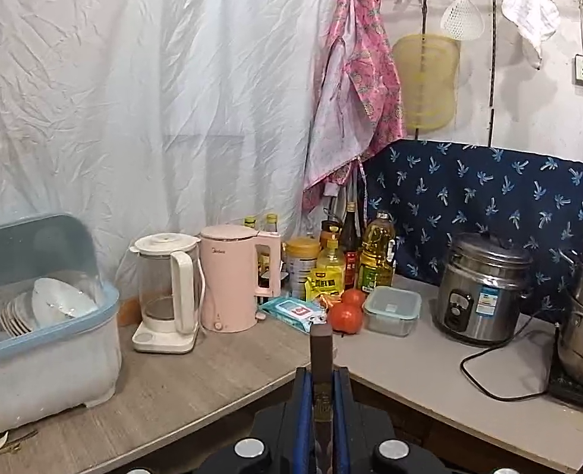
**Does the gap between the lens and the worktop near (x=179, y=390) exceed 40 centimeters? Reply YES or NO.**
YES.

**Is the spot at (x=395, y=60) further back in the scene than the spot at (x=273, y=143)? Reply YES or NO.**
YES.

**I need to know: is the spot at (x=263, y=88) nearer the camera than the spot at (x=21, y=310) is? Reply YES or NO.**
NO.

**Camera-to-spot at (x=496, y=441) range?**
Depth: 51.3 centimeters.

